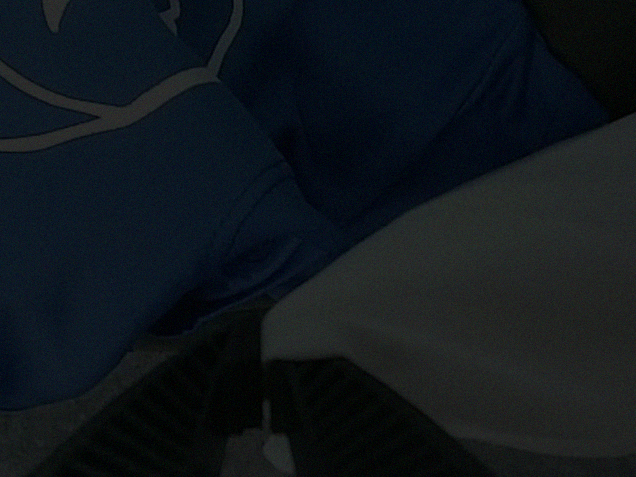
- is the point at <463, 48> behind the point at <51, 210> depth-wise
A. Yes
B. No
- A
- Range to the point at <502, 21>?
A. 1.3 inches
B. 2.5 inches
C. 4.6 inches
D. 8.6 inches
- D
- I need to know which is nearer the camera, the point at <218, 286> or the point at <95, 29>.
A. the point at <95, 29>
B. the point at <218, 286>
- A
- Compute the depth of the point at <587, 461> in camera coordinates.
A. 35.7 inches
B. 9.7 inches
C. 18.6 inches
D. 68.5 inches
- B
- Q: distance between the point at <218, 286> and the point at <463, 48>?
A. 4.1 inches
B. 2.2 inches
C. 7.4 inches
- A
